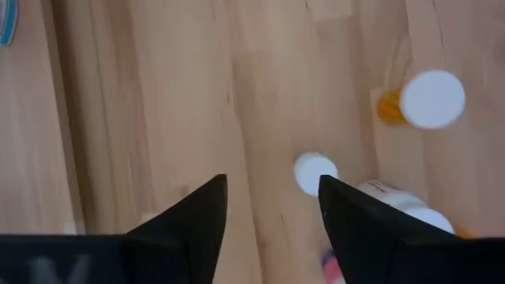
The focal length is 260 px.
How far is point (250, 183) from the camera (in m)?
0.287
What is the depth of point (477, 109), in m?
0.257
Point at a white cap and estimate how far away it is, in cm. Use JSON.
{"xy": [432, 101], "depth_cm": 19.5}
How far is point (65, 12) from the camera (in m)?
0.303
